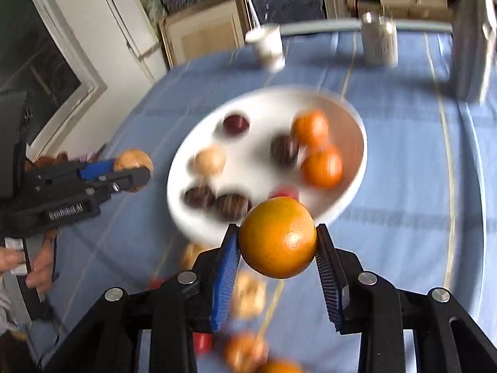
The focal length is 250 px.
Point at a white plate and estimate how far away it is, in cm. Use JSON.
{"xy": [251, 174], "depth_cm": 32.0}
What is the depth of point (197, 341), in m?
0.183
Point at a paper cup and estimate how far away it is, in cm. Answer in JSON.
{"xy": [264, 38], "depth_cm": 43.8}
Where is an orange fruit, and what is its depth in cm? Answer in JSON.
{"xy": [277, 238], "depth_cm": 10.4}
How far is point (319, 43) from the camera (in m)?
0.512
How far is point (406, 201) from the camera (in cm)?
24.1
